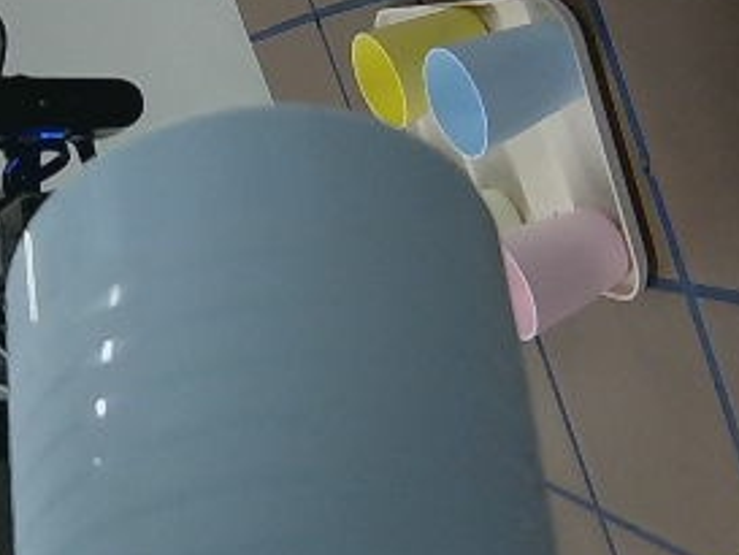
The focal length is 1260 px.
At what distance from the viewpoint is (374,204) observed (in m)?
0.151

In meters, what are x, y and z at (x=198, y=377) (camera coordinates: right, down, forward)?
(-0.019, 0.011, 0.138)

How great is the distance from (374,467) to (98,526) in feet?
0.102

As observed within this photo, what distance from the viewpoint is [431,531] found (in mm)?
135

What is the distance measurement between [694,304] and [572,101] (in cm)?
15.2

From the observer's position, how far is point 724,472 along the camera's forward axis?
0.902 m

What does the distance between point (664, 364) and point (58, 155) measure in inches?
20.81

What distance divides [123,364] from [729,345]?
2.396 ft

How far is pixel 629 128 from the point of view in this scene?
0.821 m

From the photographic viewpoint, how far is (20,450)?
0.509 feet

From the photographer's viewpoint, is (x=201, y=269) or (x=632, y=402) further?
(x=632, y=402)

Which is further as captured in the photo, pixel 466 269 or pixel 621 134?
pixel 621 134

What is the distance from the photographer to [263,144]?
152 mm

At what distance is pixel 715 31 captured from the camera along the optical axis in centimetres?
70.7

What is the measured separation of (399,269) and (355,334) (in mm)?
11

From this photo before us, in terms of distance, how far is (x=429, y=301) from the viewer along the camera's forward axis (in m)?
0.148

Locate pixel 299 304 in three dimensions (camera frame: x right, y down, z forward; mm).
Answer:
(-8, 3, 141)

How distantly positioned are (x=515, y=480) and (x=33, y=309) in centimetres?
6.3

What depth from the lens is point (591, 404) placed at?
3.419 feet

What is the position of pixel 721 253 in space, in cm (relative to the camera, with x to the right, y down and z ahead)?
(20.9, -1.5, 79.2)

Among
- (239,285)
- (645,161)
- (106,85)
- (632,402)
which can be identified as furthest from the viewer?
(632,402)

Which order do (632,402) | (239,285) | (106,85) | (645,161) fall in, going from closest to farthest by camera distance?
(239,285) → (106,85) → (645,161) → (632,402)

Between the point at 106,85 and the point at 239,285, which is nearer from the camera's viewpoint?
the point at 239,285
